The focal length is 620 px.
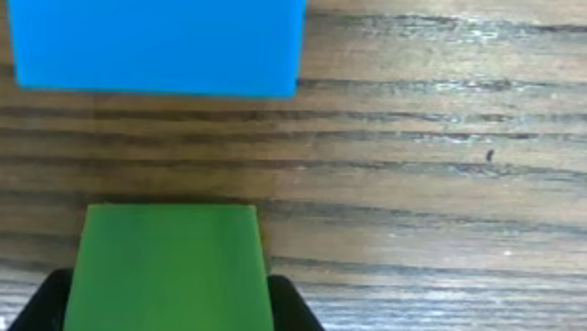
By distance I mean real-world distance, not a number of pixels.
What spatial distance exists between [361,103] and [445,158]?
0.016m

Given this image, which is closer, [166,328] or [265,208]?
[166,328]

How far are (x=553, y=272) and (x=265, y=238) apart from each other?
4.7 cm

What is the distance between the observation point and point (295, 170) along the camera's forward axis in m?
0.096

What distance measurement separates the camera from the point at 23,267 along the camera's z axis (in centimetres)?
10.1

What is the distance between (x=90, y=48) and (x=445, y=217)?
0.218ft

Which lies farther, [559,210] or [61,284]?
[559,210]

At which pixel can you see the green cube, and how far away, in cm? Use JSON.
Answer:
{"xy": [164, 286], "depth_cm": 8.1}

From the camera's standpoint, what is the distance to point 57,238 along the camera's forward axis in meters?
0.098

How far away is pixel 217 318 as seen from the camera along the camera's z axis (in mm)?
79

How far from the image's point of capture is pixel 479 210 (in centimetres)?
10.3

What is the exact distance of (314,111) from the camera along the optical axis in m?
0.092

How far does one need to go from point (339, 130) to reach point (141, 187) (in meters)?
0.031

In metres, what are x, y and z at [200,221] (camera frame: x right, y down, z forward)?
(-0.014, 0.008, 0.093)

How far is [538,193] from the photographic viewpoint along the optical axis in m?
0.103

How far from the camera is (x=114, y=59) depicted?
56 mm

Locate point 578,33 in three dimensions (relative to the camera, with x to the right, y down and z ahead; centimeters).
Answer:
(3.7, -1.8, 8.9)
